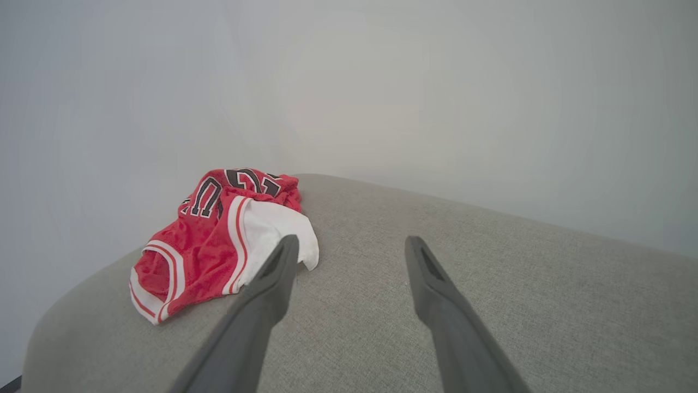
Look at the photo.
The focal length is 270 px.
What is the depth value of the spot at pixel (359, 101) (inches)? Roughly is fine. approx. 23 inches
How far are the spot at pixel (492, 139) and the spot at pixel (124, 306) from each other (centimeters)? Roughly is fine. approx. 57 centimeters
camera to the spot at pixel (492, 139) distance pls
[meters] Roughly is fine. approx. 0.45 meters
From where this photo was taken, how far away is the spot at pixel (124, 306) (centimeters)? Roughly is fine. approx. 30 centimeters
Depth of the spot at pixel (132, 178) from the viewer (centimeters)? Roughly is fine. approx. 81 centimeters
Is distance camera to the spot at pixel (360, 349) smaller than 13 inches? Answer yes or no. yes
